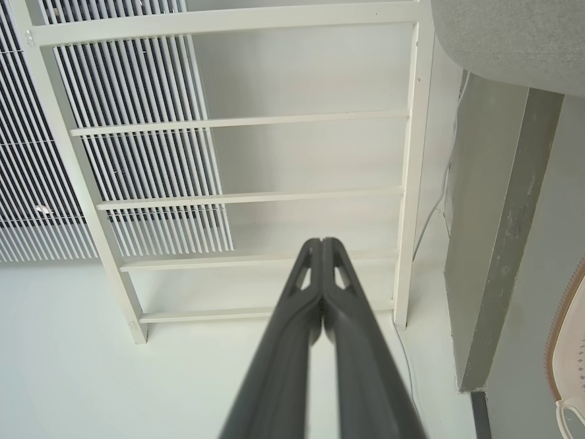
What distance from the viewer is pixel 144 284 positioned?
1.186 metres

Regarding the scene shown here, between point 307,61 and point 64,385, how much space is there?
131.6cm

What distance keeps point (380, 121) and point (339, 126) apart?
0.127 meters

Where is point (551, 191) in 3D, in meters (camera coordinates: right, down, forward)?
(0.526, -0.058, 0.614)

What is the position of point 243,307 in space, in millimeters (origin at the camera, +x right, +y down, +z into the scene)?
(-162, 301, 1121)

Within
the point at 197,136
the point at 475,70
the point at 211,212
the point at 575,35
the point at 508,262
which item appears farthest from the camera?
the point at 211,212

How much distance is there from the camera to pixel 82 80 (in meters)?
0.807

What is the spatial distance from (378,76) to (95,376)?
133.5 cm

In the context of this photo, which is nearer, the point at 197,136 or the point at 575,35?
the point at 575,35

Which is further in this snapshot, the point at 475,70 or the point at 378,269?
the point at 378,269

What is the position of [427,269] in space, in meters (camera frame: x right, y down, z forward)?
(0.458, 0.167, 1.061)

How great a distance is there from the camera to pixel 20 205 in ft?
3.785

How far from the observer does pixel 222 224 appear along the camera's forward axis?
3.430 ft

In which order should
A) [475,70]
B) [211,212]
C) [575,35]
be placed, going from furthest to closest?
[211,212] → [475,70] → [575,35]

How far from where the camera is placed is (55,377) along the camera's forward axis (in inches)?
44.23

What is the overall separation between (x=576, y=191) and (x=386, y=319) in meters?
0.623

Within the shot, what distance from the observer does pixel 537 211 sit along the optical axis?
65.9 cm

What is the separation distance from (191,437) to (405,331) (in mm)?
752

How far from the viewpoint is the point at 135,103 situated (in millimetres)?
833

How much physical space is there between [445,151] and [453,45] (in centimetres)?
68.9

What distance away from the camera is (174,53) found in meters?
0.769

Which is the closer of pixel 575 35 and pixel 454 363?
pixel 575 35

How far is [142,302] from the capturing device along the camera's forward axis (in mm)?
1167
